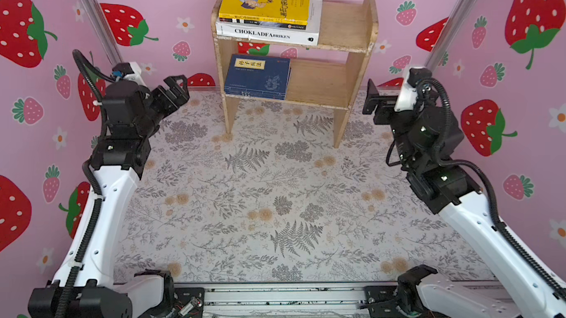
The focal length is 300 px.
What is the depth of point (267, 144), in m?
1.073
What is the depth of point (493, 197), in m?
0.482
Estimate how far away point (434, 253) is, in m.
0.837
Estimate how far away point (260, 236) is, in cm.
86.6
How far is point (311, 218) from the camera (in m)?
0.899
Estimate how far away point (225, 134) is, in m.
1.091
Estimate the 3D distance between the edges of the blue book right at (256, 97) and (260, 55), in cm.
13.7
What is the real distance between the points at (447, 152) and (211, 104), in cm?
85.8
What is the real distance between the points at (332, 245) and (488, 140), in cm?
55.7
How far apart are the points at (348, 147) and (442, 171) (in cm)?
54.8
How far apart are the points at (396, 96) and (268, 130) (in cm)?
57.7
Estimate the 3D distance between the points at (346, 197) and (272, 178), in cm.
24.0
